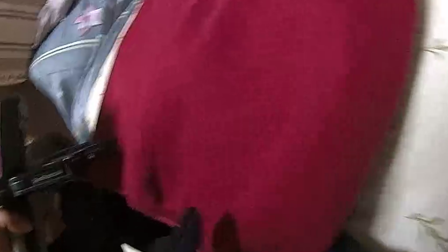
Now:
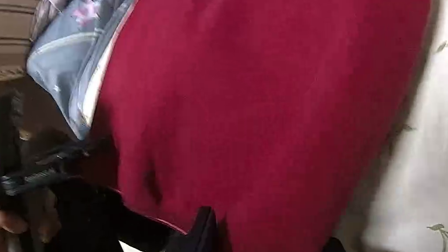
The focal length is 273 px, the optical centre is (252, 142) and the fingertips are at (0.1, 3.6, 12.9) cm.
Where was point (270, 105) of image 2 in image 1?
[266, 105]
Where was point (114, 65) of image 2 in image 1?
[117, 70]
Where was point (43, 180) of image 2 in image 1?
[50, 181]
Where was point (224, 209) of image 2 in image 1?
[221, 208]
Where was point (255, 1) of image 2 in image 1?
[252, 13]
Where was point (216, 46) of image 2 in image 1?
[215, 51]
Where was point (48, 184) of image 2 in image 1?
[55, 185]
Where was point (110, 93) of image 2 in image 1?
[113, 97]
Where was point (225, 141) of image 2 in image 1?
[225, 143]
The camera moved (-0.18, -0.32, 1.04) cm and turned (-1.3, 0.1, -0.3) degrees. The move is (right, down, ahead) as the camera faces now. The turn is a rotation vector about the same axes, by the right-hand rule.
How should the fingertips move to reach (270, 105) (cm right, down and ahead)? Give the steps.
Match in image 1: (266, 105)
Lens distortion: small
With the camera's turn undone = (266, 105) rotated by (1.3, -0.1, 0.3) degrees = (266, 99)
Disparity in y = 99 − 105 = -6 px, too small to triangulate
Depth by eye ≈ 11.5 cm
Right of the camera = (x − centre x) × depth / focal length = (270 − 252) × 11.5 / 273 = 0.8 cm
Down from the camera = (y − centre y) × depth / focal length = (105 − 142) × 11.5 / 273 = -1.6 cm
From the fingertips = (right, down, depth) − fingertips = (0.8, -1.6, 11.5) − (0.1, 3.6, 12.9) = (0.7, -5.2, -1.4) cm
Is that point where the fingertips would close? no
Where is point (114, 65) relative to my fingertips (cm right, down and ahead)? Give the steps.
Match in image 1: (117, 70)
Lens distortion: too large to triangulate
Depth by eye ≈ 27.0 cm
Right of the camera ≈ -15.5 cm
Down from the camera ≈ -8.7 cm
From the fingertips = (right, down, depth) − fingertips = (-15.5, -8.7, 27.0) − (0.1, 3.6, 12.9) = (-15.6, -12.3, 14.1) cm
Is that point where the fingertips would close? no
